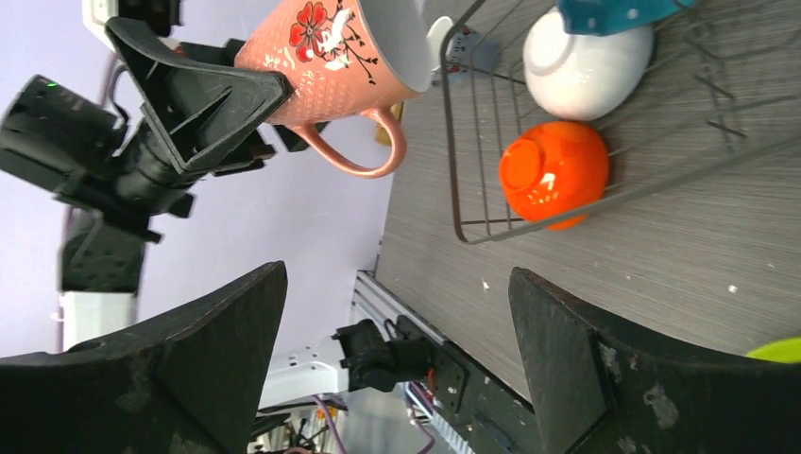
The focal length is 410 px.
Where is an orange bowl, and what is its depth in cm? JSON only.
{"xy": [554, 161], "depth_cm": 37.0}
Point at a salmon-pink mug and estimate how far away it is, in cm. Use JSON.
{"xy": [346, 46], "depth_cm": 20.0}
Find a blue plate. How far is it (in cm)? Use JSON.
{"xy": [602, 18], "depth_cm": 30.4}
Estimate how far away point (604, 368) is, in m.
0.080
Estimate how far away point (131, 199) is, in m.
0.323
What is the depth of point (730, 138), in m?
0.312
